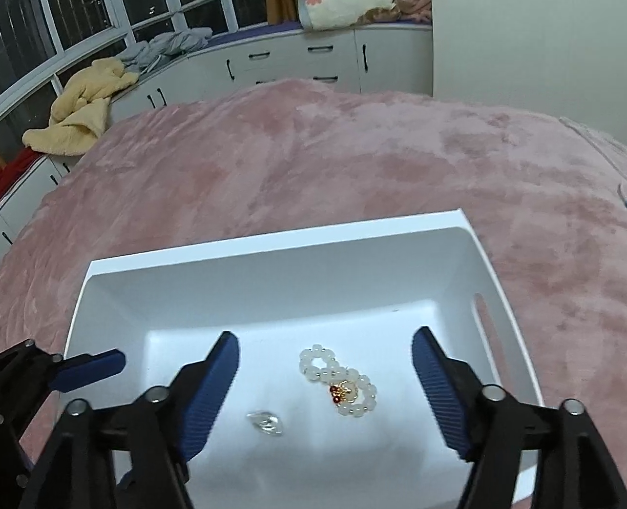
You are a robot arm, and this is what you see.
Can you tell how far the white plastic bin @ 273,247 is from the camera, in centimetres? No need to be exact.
19 cm

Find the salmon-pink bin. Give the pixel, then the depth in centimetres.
I can't find the salmon-pink bin in this picture.

